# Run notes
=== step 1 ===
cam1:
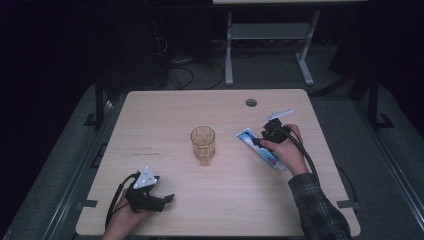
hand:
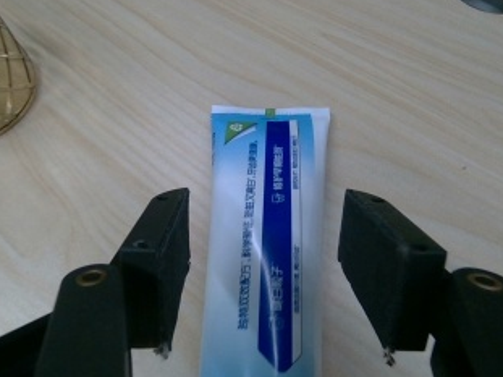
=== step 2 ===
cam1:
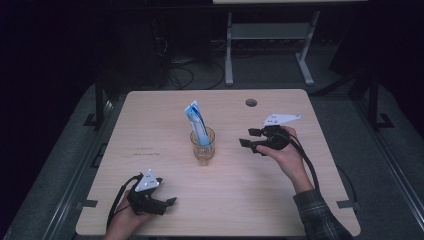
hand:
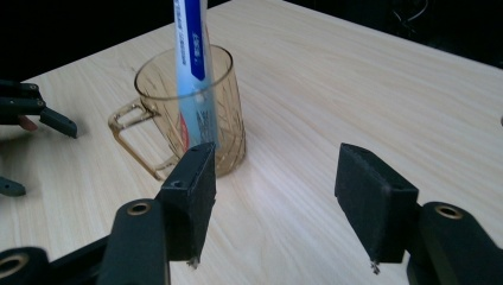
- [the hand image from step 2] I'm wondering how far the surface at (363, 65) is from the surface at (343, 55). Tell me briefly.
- About 3.7 cm.
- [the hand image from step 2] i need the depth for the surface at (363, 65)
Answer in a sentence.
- That's 34.5 cm.
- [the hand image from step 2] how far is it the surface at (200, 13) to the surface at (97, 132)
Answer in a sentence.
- I'd say 22.4 cm.
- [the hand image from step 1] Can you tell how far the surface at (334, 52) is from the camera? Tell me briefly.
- 20.1 cm or so.
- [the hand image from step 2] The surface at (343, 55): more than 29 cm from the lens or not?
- yes
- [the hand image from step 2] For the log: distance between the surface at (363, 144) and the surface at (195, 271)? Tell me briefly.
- Roughly 19.3 cm.
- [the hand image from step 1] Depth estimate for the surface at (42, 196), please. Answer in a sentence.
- Its depth is about 16.5 cm.
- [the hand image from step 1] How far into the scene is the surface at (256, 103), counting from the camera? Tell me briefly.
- 18.7 cm, roughly.
